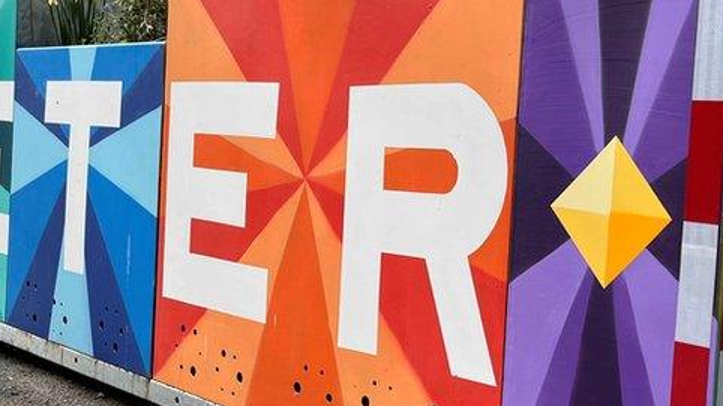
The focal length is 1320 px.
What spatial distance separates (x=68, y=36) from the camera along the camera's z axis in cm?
681

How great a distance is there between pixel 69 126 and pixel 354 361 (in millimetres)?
2324

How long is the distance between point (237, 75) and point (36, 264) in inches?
73.7

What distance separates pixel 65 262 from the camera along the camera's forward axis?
6.04 meters

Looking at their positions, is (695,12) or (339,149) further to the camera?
(339,149)

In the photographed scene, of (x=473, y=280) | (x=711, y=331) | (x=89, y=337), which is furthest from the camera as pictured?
(x=89, y=337)

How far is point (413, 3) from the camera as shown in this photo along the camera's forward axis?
4205 millimetres

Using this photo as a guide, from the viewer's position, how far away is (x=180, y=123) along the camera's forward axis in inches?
208

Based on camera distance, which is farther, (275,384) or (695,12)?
(275,384)

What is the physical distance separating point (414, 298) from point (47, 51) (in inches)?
114

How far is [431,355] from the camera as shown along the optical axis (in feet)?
13.4

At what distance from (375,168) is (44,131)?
2.53 meters

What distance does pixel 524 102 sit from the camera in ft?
12.6

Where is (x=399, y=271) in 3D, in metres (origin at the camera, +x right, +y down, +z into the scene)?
(0.12, 0.22, 4.23)

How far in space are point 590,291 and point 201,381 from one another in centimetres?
199

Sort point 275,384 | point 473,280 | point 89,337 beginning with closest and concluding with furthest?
point 473,280 → point 275,384 → point 89,337

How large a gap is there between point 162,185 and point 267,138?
0.75m

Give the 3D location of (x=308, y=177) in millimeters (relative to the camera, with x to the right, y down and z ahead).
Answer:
(-187, -89, 4635)

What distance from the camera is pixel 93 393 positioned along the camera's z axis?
5921mm

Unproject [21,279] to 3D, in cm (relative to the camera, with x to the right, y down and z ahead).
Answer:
(-169, 38, 644)

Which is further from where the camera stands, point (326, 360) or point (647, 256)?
point (326, 360)

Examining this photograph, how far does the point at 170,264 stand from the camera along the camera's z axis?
17.4 feet

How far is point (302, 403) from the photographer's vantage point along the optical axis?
463 centimetres
